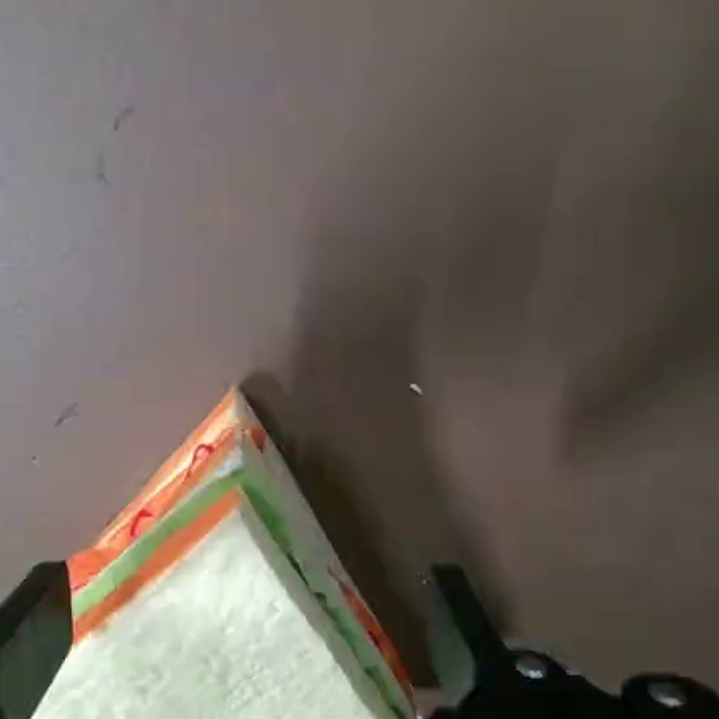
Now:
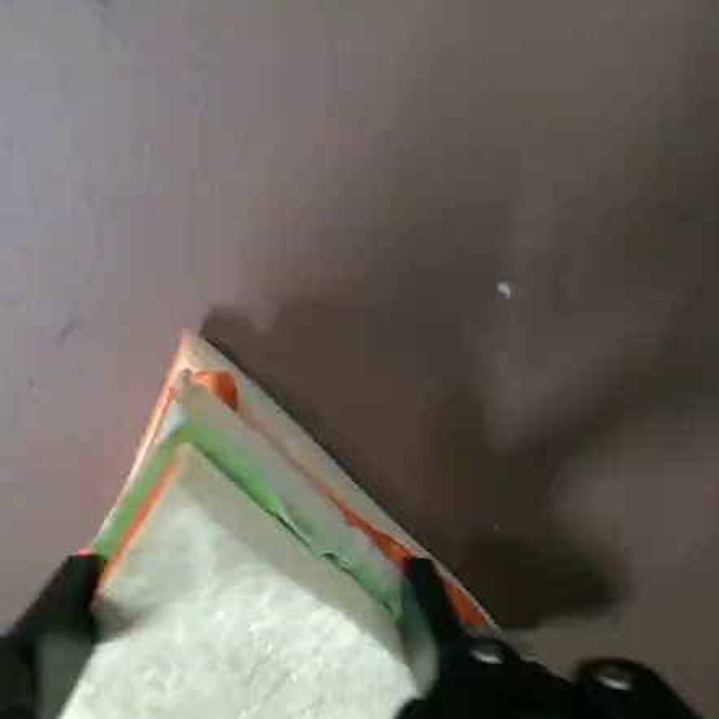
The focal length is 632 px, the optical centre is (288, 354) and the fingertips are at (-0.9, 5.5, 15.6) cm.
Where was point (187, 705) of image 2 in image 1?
[161, 713]
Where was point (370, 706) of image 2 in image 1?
out of view
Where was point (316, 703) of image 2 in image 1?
out of view
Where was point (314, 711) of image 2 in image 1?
out of view
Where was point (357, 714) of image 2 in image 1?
out of view
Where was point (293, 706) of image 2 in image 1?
out of view
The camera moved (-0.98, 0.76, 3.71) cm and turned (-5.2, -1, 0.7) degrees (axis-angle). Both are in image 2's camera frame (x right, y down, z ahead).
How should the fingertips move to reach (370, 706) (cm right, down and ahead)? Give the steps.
Match in image 1: out of view, so can't triangulate
Estimated depth ≈ 13.7 cm
Right of the camera = (x - centre x) · depth / focal length = (370 - 288) · 13.7 / 632 = 1.8 cm
Down from the camera = (y - centre y) · depth / focal length = (706 - 354) · 13.7 / 632 = 7.6 cm
From the fingertips = (right, down, depth) - fingertips = (1.8, 7.6, 13.7) - (-0.9, 5.5, 15.6) = (2.7, 2.1, -1.9) cm
Would the fingertips close on that exact spot? no
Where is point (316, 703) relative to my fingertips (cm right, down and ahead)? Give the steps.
Match in image 1: out of view, so can't triangulate
Estimated depth ≈ 13.7 cm
Right of the camera = (x - centre x) · depth / focal length = (316 - 288) · 13.7 / 632 = 0.6 cm
Down from the camera = (y - centre y) · depth / focal length = (703 - 354) · 13.7 / 632 = 7.6 cm
From the fingertips = (right, down, depth) - fingertips = (0.6, 7.6, 13.7) - (-0.9, 5.5, 15.6) = (1.5, 2.1, -1.9) cm
Would the fingertips close on that exact spot? no
